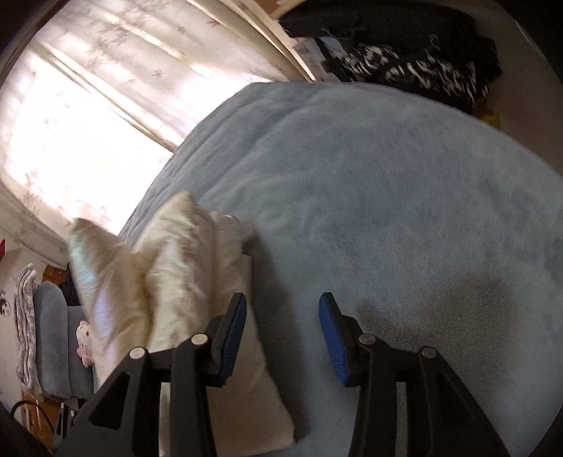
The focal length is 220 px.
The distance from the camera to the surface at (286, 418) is 0.14 m.
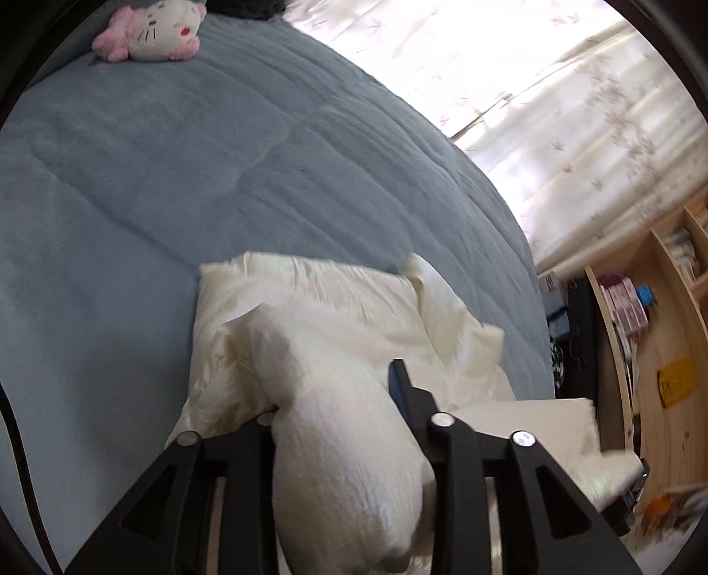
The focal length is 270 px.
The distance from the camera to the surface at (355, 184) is 0.40 m.
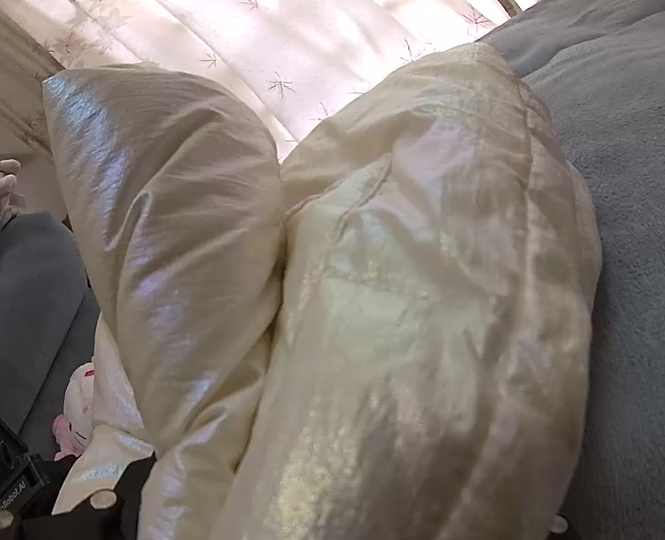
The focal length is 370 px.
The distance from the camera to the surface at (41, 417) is 0.50 m.
